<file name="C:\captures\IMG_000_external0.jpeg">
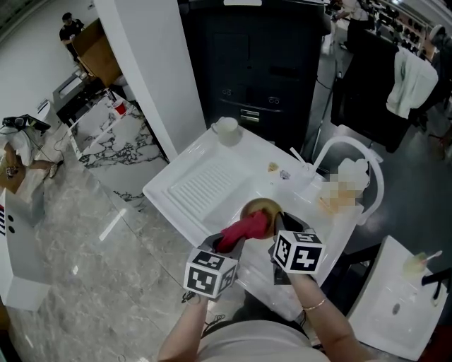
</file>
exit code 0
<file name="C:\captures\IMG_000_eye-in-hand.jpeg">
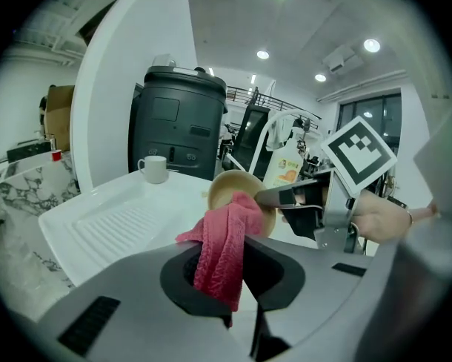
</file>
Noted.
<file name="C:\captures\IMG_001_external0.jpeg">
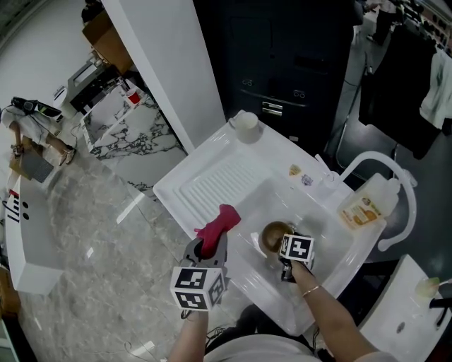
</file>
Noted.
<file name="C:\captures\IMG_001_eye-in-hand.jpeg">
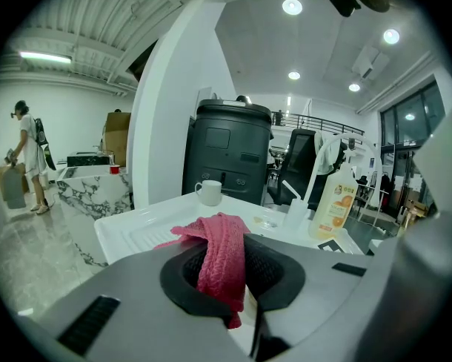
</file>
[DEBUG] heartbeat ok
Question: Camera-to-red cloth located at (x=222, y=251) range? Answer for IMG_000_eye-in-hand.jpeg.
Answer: Depth: 8.1 centimeters.

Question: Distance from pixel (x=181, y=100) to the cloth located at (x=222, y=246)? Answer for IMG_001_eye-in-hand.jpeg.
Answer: Just about 73.4 centimeters.

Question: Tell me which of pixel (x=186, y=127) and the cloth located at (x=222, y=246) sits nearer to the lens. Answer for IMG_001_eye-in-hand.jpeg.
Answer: It looks like the cloth located at (x=222, y=246) is nearer.

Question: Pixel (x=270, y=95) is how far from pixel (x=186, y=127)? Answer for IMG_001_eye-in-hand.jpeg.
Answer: 554.5 centimeters or so.

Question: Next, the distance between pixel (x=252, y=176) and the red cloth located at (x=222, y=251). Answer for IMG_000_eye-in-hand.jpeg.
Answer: About 14.6 centimeters apart.

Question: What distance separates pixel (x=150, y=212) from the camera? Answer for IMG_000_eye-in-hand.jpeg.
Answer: 31.7 centimeters.

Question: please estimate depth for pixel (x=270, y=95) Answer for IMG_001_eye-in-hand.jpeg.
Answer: Around 418.8 centimeters.

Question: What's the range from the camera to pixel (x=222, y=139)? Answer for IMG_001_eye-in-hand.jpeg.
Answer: 68.2 centimeters or so.

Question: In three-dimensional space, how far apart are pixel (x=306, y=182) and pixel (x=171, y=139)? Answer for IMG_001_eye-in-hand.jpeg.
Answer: It's about 105.7 centimeters.

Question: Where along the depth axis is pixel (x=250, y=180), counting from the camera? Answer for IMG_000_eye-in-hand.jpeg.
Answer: Looks like 20.6 centimeters.

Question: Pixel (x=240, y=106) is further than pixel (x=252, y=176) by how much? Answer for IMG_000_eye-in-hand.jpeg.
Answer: Roughly 409.0 centimeters.

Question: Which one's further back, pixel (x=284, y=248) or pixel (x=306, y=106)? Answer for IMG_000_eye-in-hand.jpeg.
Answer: Probably pixel (x=306, y=106).

